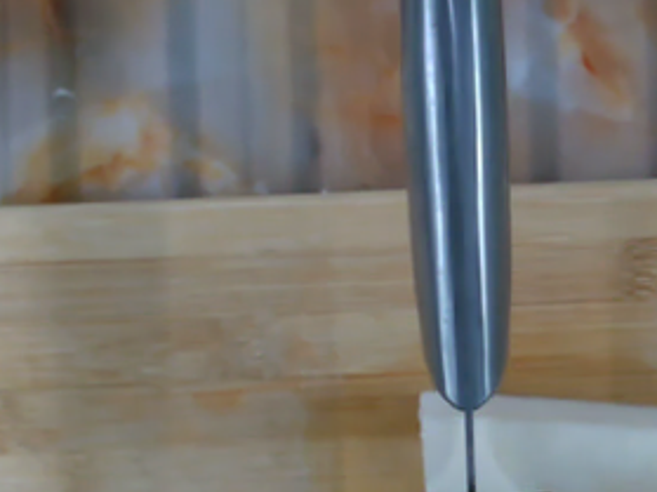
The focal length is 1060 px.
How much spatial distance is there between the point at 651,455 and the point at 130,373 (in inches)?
6.52

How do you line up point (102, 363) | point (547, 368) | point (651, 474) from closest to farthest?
point (651, 474)
point (547, 368)
point (102, 363)

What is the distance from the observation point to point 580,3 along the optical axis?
34.7cm

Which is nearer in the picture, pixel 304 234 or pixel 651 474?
pixel 651 474

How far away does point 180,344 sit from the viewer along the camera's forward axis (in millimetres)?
351

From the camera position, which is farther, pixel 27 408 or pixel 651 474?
pixel 27 408

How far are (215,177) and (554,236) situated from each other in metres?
0.116

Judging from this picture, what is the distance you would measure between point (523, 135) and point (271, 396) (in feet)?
0.389

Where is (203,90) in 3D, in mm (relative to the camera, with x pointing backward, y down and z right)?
(-367, -52, -41)

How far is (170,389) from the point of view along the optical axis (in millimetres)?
351

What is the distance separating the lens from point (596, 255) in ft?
1.082

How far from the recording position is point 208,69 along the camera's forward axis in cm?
36.7

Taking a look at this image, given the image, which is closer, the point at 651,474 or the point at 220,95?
the point at 651,474

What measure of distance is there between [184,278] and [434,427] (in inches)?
3.93

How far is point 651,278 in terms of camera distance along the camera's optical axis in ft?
1.073

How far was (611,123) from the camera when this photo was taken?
1.133 ft

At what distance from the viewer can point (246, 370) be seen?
0.347 m

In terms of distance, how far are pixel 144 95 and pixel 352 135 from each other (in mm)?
71

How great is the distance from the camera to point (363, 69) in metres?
0.358

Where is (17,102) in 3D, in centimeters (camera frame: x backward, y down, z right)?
(-37.7, -4.8, -10.3)

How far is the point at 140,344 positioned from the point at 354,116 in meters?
0.101

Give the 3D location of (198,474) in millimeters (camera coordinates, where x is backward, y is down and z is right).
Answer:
(-350, 73, -41)

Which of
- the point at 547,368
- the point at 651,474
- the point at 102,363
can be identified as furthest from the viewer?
the point at 102,363
